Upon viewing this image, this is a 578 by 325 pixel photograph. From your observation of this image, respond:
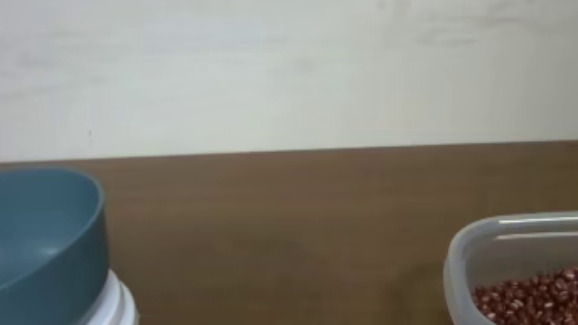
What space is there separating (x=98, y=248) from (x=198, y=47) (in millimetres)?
334

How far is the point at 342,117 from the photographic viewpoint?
0.613m

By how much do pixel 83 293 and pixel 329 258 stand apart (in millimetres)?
189

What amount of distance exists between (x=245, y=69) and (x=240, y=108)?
0.045 m

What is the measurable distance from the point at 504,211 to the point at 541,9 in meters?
0.215

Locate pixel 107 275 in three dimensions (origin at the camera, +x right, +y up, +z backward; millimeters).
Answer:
(-111, -70, -346)

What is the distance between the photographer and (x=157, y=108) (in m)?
0.645

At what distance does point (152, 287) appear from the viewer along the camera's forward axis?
426mm

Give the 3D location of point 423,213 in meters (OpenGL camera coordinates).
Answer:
(0.121, -0.045, -0.477)

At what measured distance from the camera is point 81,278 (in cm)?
30.6

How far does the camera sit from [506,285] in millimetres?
308

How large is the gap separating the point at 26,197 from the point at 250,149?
29.0cm

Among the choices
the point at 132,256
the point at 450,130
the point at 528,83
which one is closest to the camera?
the point at 132,256

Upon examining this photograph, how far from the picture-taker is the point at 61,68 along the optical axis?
25.32 inches

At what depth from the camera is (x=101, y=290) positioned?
344mm

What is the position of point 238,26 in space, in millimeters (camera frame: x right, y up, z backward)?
(-50, 140, -591)

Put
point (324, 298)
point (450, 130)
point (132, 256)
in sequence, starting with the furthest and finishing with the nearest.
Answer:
point (450, 130), point (132, 256), point (324, 298)

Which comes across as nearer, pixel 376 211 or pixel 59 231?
pixel 59 231

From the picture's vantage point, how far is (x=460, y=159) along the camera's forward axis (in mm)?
570

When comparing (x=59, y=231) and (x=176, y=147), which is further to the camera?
(x=176, y=147)

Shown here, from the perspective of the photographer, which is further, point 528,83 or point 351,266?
point 528,83

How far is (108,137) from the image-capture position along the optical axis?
2.203 ft

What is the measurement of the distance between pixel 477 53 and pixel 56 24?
444 millimetres
